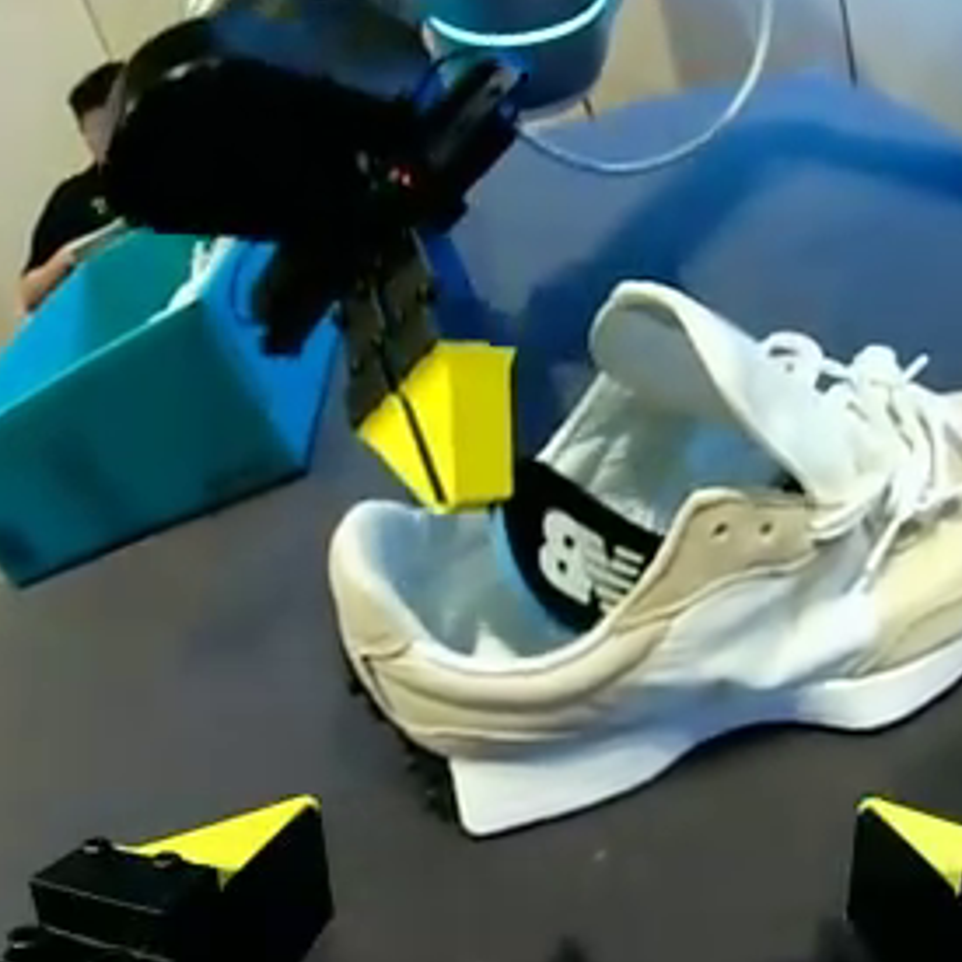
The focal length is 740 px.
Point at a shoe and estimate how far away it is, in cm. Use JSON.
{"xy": [760, 533], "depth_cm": 19.9}
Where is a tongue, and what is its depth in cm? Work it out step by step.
Position in the image: (666, 348)
Edges: (604, 310), (856, 461)
Apparent size = sqrt((856 - 604)^2 + (461 - 310)^2) = 294 px
Real size: about 8.6 cm
Distance from the camera = focal length * real size / apparent size = 740 * 8.6 / 294 = 21.6 cm
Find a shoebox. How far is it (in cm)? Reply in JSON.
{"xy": [131, 411], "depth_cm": 39.5}
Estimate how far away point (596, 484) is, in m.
0.260
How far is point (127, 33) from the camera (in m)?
1.741
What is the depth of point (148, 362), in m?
0.376
